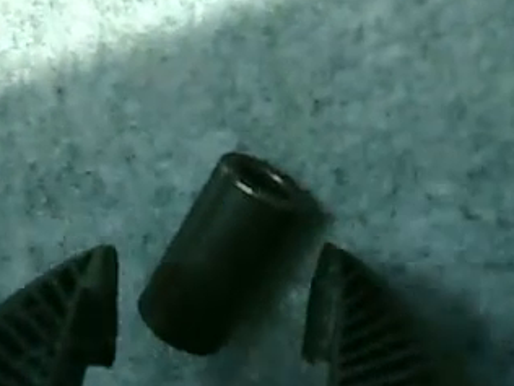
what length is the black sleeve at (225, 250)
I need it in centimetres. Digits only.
3.7
